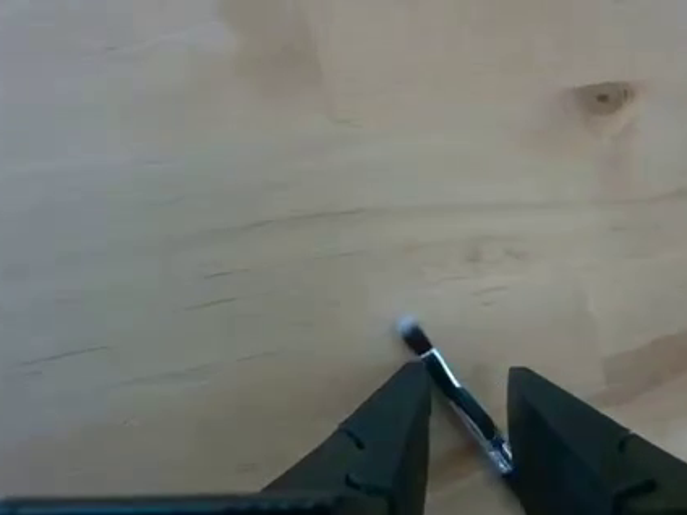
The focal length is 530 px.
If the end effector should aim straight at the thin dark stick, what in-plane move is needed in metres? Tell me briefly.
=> 0.004 m to the left and 0.001 m down, roughly.
